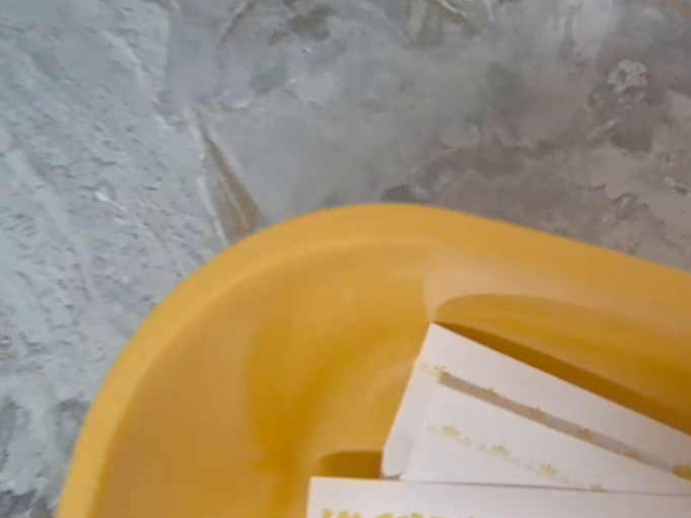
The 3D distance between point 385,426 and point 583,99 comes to 87 mm.
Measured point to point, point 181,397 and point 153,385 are 7 mm apart.
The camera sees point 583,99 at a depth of 162 mm.
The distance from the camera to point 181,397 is 122 mm.
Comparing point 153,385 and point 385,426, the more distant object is point 385,426.
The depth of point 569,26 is 166 mm.
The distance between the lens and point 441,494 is 147 mm.
